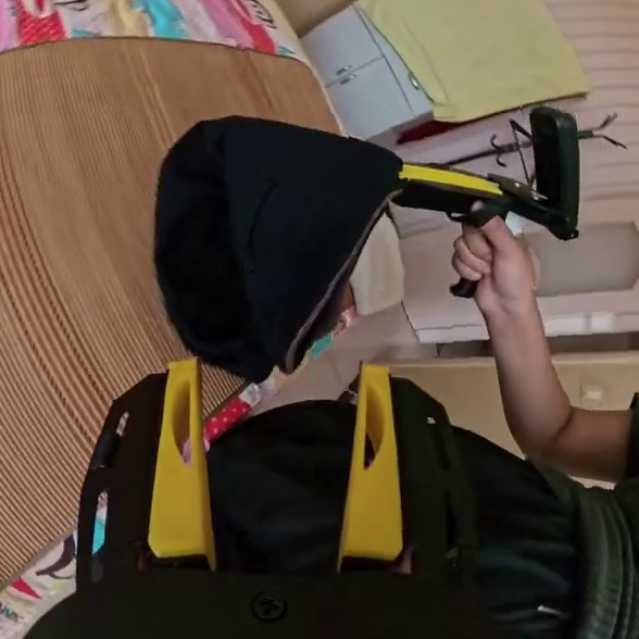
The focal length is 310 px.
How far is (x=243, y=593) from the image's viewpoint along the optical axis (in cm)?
4.0

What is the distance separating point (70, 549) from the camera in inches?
8.85

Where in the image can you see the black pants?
(247,237)

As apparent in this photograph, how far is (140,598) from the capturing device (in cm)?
3.5

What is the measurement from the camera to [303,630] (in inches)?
1.38

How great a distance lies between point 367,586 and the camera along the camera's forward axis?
4.3 centimetres

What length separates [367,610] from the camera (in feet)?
0.128

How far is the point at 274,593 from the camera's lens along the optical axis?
0.041 meters

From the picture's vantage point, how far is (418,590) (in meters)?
0.043
